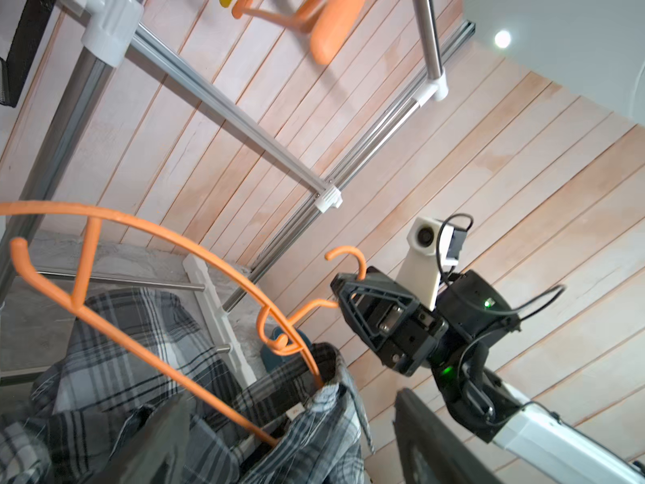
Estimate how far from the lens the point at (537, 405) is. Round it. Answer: 34cm.
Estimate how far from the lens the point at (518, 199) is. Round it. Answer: 70cm.
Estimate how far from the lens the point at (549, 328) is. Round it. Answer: 64cm.
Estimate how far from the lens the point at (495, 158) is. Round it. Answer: 73cm.
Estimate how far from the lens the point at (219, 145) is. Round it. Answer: 59cm.
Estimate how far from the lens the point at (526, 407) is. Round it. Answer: 33cm.
